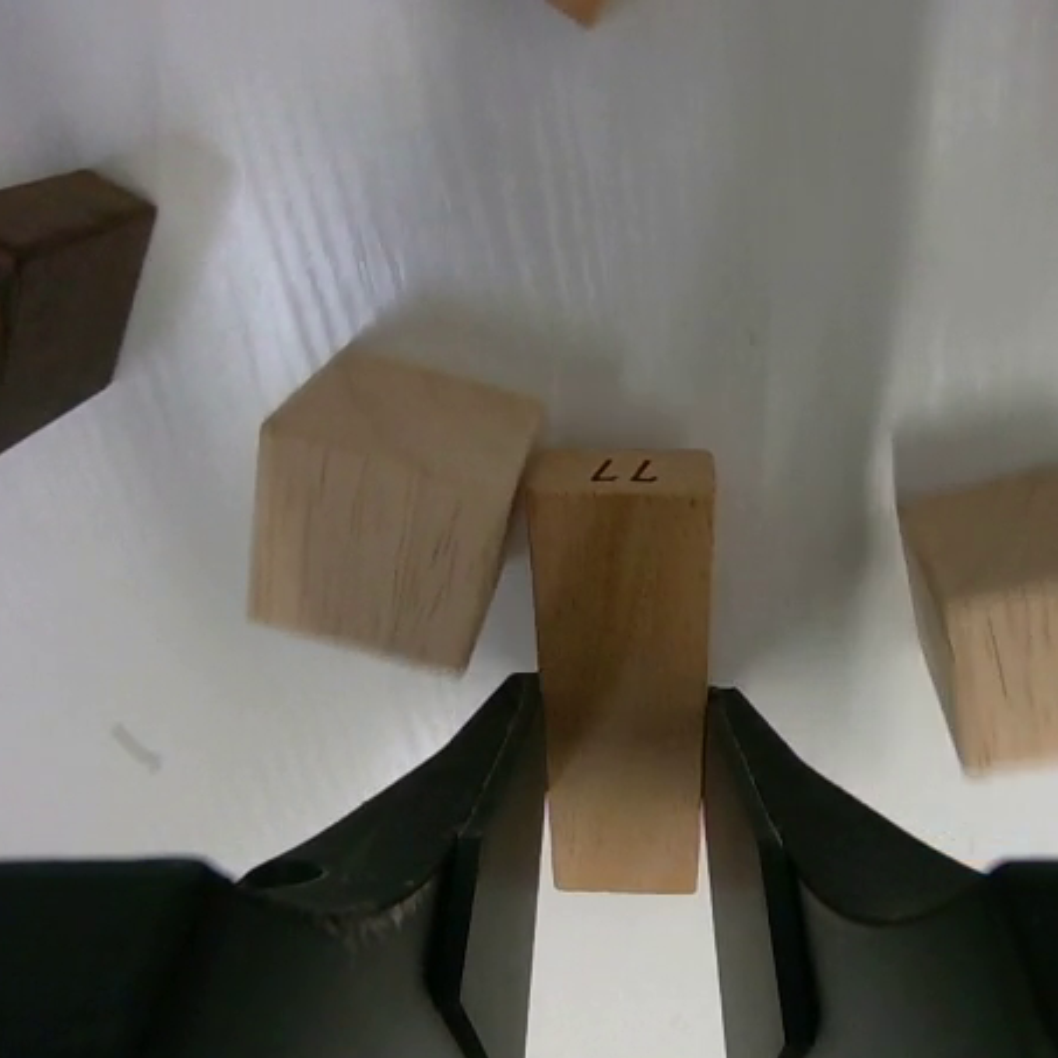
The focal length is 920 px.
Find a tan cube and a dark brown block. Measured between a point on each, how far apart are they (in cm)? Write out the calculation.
Tan cube: pixel (1047, 582), depth ≈ 11.1 cm
Dark brown block: pixel (3, 309), depth ≈ 9.9 cm
Gap across the image ≈ 12.2 cm
Depth gap = 11.1 - 9.9 = 1.2 cm
Straight-line distance = sqrt(gap across the image^2 + depth gap^2) = sqrt(12.2^2 + 1.2^2) = 12.3 cm
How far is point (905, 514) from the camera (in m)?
0.135
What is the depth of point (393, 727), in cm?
16.5
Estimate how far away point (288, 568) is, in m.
0.113
